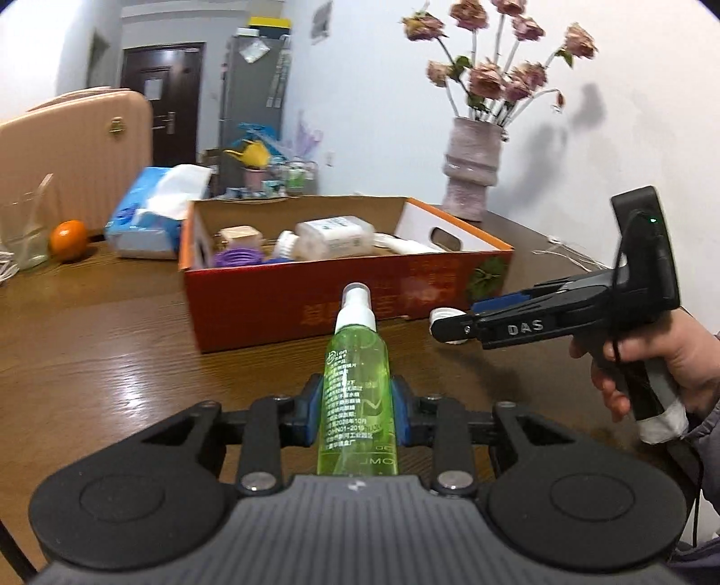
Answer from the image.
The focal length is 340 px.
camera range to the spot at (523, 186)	81.0 cm
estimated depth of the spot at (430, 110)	111.6 cm
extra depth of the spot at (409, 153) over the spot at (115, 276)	94.9 cm
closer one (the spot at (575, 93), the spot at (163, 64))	the spot at (575, 93)
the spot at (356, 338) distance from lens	14.6 cm
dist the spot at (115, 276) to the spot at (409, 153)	121.8 cm
